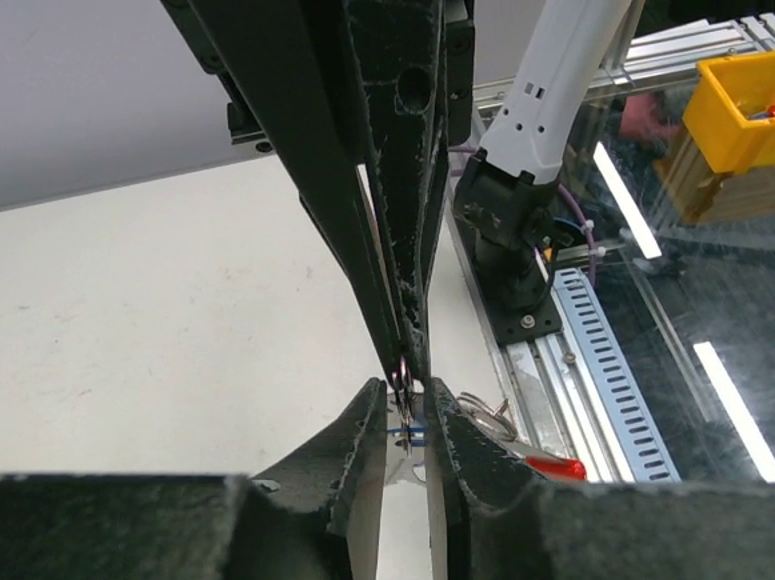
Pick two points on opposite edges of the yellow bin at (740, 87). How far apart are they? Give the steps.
Actual size ≈ 13.2 cm
Opposite edges: (751, 55), (765, 165)
Size in pixels = sqrt((765 - 751)^2 + (165 - 55)^2) = 111 px
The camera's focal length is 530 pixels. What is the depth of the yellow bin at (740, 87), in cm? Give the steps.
Distance = focal length * actual size / size in pixels = 530 * 13.2 / 111 = 63.0 cm
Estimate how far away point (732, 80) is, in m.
0.627
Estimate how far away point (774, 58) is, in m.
0.613
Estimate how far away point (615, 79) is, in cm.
71.8
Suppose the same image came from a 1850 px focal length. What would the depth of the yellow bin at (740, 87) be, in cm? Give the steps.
Distance = focal length * actual size / size in pixels = 1850 * 13.2 / 111 = 220.0 cm
